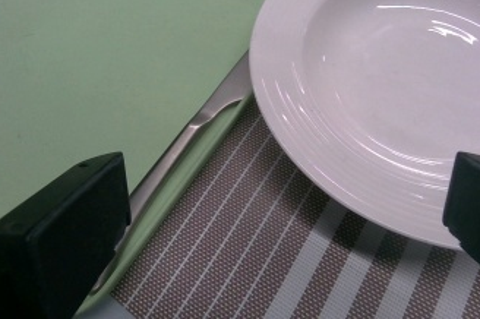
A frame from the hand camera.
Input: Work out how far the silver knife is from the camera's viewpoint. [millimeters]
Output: 211 mm
